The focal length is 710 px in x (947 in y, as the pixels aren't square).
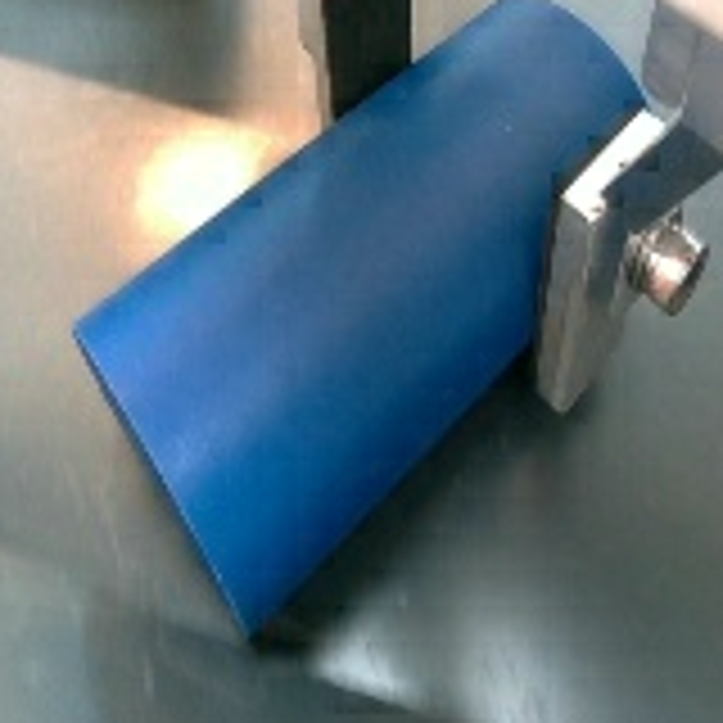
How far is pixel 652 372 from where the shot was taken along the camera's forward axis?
14.3 centimetres

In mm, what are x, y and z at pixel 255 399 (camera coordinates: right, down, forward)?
(-17, 5, 114)

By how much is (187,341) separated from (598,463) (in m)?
0.08

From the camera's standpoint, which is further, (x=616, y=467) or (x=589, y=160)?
(x=616, y=467)

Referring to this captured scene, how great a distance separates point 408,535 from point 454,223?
0.147 feet

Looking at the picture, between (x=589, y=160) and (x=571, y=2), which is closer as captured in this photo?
(x=589, y=160)

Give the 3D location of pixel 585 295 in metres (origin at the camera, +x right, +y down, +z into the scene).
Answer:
(0.039, -0.009, 0.120)

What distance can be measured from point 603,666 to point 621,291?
5.1 centimetres

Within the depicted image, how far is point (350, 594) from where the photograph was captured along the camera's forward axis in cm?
13.0

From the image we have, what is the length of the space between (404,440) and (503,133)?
48 millimetres

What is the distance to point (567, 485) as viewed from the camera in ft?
0.44

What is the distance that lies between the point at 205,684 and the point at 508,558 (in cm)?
5.7

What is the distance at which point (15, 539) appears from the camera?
13.9 cm

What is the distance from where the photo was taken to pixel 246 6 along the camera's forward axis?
0.642ft

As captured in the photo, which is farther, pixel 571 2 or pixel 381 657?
pixel 571 2

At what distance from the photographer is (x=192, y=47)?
190mm

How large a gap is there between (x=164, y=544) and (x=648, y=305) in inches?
4.23

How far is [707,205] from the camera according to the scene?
159mm

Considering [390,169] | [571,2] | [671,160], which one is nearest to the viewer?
[671,160]

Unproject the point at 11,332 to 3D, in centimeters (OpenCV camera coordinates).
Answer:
(-7.5, -0.5, 15.8)

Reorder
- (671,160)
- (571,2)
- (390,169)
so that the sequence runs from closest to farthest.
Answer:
1. (671,160)
2. (390,169)
3. (571,2)

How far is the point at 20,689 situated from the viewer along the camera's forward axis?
102mm

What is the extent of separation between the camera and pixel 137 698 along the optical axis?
10.3 centimetres
